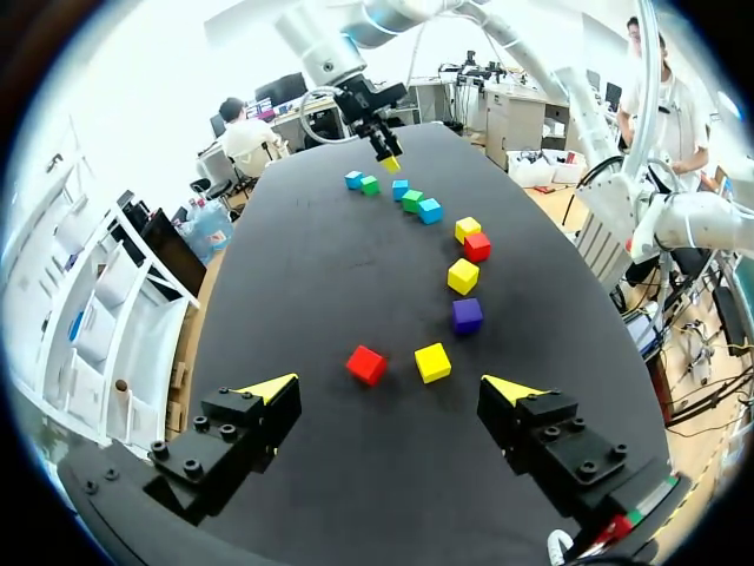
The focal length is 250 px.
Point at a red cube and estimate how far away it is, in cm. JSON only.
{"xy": [365, 364], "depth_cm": 25.5}
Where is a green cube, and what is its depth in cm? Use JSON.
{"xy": [412, 197], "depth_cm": 42.7}
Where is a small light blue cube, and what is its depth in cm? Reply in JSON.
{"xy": [430, 211], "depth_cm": 40.0}
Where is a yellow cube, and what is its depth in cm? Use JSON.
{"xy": [432, 362], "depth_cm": 24.6}
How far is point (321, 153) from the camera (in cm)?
74.3
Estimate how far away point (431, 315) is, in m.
0.313
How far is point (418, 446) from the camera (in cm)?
21.8
